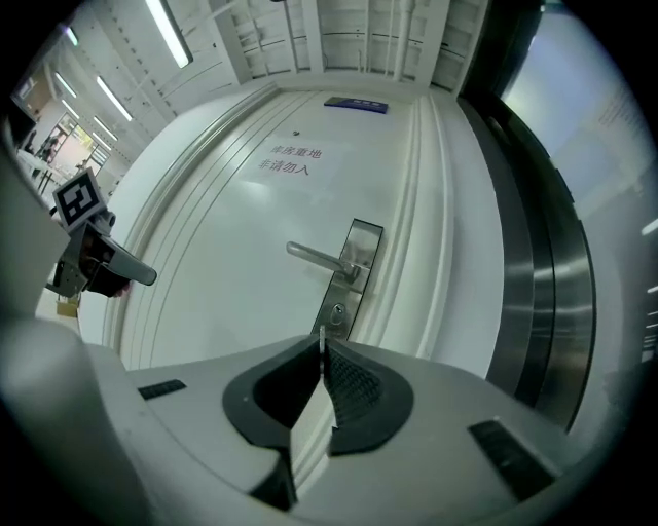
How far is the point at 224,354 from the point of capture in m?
0.27

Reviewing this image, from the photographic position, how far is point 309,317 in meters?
0.29

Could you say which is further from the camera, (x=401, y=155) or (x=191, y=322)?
(x=401, y=155)

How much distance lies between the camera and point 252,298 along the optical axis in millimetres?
306

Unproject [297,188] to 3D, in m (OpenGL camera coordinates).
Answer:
(-0.082, 0.196, -0.387)

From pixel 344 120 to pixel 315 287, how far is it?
65.0 cm

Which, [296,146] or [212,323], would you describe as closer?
[212,323]

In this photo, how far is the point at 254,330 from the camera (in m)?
0.29

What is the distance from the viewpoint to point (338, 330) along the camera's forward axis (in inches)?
10.61

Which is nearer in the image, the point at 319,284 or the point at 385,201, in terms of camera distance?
the point at 319,284

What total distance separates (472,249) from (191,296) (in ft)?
2.22

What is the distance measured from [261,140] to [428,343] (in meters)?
0.79

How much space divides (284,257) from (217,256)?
7.29 inches

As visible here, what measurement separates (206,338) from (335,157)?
0.60 meters

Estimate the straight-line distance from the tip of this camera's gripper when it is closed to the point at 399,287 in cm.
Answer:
20.0

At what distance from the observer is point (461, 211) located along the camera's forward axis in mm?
297

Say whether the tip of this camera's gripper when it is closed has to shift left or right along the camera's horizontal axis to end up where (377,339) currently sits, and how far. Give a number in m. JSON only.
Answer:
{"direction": "right", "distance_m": 0.090}

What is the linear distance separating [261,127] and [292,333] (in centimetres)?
80.5

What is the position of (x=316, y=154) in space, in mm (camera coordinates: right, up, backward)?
(-38, 336, -427)

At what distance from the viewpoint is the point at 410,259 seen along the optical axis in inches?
10.53

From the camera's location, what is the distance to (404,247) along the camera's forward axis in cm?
28.1

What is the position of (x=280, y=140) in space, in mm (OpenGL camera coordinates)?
(-178, 452, -473)

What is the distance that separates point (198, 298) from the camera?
1.030 feet

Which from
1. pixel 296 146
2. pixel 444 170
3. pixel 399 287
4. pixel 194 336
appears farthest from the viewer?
pixel 296 146

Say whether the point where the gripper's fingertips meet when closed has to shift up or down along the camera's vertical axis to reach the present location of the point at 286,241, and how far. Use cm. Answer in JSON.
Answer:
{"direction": "up", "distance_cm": 9.8}

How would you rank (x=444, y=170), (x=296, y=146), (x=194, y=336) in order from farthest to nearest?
(x=296, y=146) → (x=444, y=170) → (x=194, y=336)

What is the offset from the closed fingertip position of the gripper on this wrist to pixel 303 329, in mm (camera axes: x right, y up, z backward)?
(-40, -76, -175)
